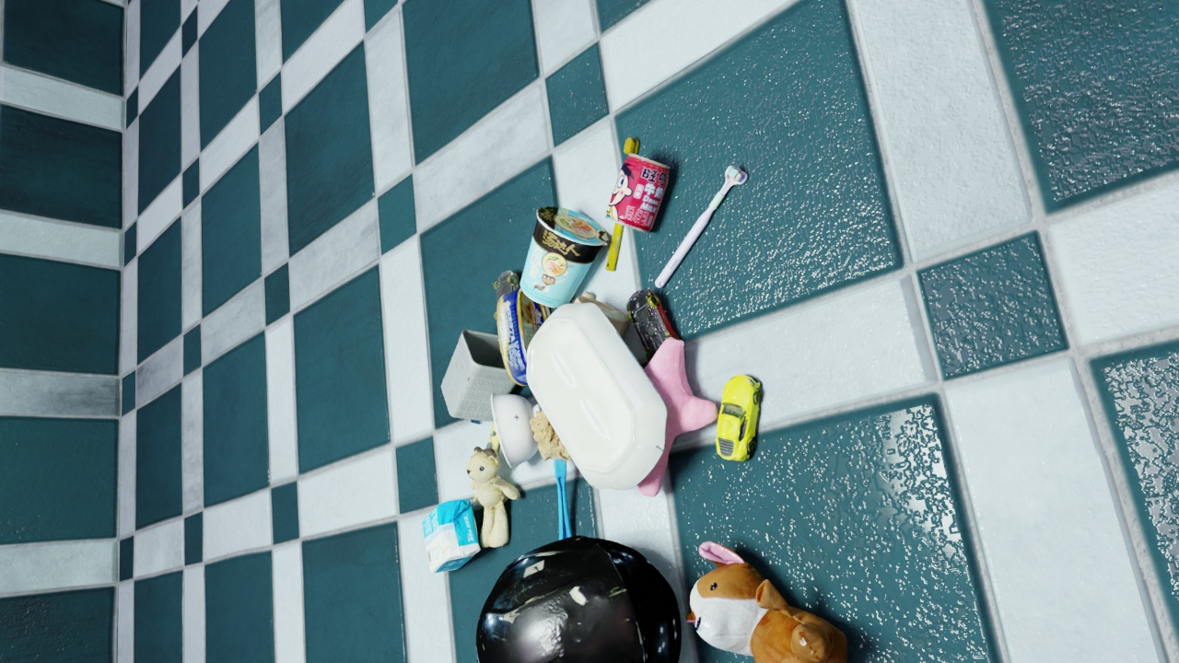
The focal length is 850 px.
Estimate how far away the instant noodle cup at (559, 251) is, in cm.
121.9
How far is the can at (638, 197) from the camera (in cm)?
114.0
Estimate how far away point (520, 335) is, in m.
1.24
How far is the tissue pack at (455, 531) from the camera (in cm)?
133.8
